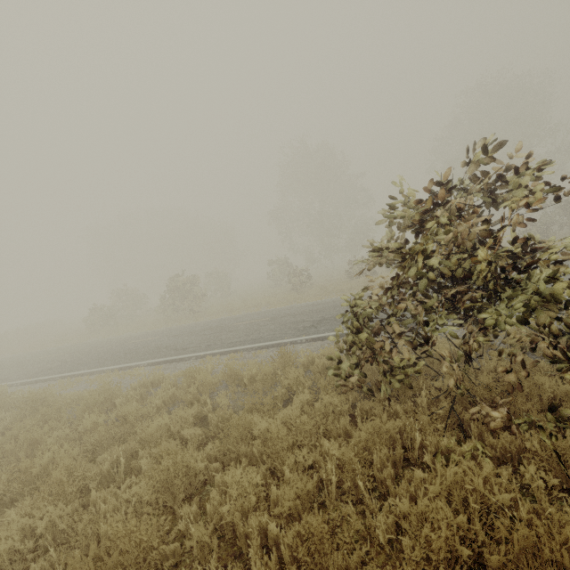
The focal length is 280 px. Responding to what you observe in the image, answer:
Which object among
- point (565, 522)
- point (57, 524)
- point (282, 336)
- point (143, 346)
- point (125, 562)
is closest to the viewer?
point (565, 522)

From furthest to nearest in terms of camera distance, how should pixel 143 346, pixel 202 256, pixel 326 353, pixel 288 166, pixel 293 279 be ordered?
pixel 202 256, pixel 288 166, pixel 293 279, pixel 143 346, pixel 326 353

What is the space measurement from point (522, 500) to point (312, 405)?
128 inches

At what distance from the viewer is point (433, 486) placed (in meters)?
2.41

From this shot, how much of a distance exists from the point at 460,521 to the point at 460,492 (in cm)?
58

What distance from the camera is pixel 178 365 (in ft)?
31.4

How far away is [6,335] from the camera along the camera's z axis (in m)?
28.8

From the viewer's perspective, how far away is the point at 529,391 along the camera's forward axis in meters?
3.94

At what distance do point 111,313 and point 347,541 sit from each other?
26.8m

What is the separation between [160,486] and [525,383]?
5.07m

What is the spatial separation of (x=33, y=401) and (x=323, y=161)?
34.6 metres

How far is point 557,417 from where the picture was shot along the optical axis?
370 centimetres

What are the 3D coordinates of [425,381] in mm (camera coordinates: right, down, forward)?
(2422, 1669, 4922)

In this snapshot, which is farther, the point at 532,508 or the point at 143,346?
the point at 143,346

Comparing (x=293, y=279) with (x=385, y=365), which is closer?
(x=385, y=365)

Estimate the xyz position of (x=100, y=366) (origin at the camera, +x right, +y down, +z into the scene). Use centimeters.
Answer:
(-722, 319, 1114)

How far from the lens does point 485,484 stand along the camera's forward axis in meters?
2.71

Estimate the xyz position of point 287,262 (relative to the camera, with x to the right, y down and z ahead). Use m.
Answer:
(0.23, -2.31, 29.05)

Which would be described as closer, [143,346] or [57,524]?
[57,524]
